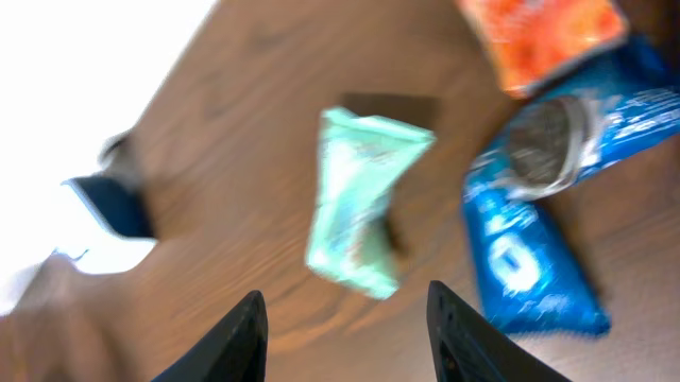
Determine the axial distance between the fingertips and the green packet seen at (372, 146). roughly 13 centimeters
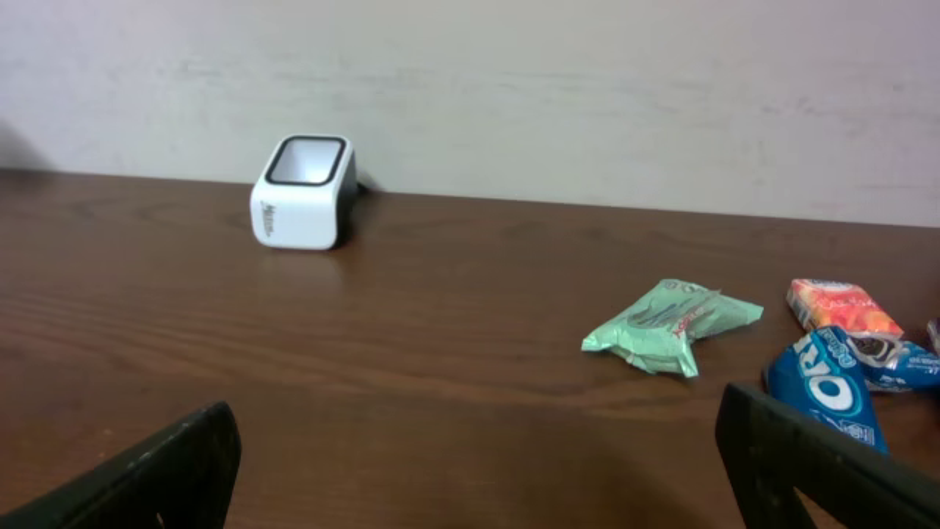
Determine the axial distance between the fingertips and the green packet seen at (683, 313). roughly 23 centimeters
